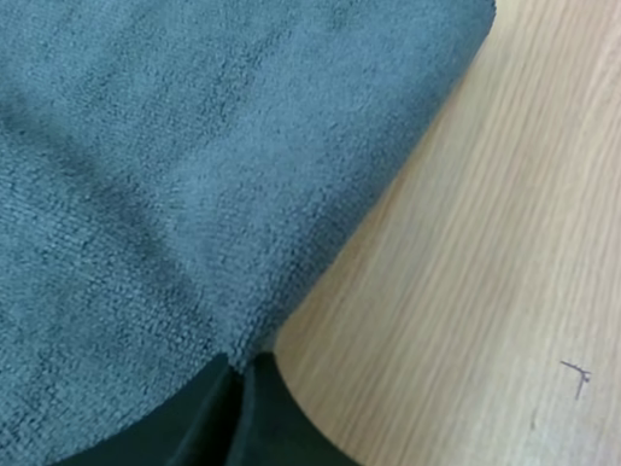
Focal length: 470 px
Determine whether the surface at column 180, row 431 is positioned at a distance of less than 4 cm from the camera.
no
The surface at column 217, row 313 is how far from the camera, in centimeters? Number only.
13.3
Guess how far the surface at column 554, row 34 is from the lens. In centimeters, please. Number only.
18.3
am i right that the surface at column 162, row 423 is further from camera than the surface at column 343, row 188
no
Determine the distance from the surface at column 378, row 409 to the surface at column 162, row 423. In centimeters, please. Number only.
9.3
